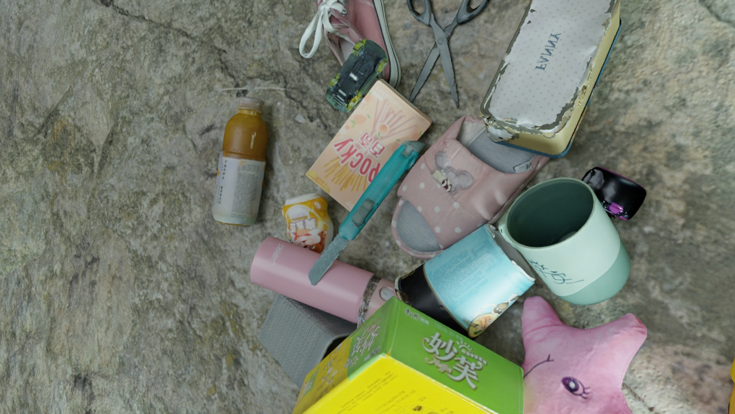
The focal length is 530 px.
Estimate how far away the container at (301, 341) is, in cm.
68.8
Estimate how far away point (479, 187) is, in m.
0.560
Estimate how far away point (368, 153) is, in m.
0.654
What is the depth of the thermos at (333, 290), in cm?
64.8
